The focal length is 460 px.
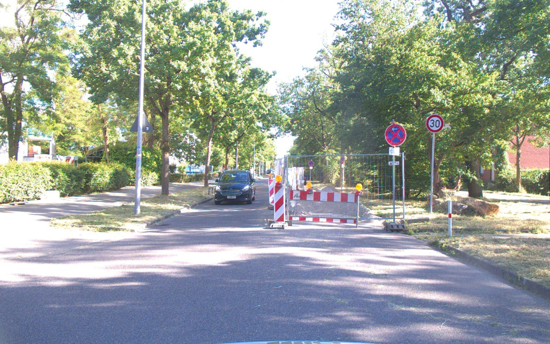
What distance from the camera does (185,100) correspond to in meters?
21.9

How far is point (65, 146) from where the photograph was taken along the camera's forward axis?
61.5 meters

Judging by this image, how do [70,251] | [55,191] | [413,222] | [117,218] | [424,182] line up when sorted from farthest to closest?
[424,182] → [55,191] → [117,218] → [413,222] → [70,251]

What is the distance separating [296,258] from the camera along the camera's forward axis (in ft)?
27.3

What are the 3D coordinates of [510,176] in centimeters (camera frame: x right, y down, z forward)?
(1914, 56, 3837)

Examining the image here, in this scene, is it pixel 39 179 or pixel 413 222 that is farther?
pixel 39 179

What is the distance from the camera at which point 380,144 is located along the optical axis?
26.4 metres

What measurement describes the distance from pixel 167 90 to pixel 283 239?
1339 centimetres

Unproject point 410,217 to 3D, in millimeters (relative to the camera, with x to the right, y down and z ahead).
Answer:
(3894, 1350, 13715)

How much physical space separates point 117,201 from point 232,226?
10.2 meters

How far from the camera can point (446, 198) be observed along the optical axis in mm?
17367

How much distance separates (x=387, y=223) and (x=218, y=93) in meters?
12.0

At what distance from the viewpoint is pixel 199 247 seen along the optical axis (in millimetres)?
9731

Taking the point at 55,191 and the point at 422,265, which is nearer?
the point at 422,265

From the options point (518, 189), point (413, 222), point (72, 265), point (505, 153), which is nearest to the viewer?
point (72, 265)

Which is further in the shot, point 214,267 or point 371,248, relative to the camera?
point 371,248

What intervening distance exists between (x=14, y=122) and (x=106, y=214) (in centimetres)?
1314

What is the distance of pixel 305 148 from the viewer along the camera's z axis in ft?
216

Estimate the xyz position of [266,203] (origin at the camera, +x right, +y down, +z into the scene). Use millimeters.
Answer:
(-674, 1638, 23370)

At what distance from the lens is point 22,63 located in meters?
24.1

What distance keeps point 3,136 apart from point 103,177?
6.43 m

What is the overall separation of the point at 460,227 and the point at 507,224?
61.5 inches

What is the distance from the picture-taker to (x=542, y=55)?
1504 cm
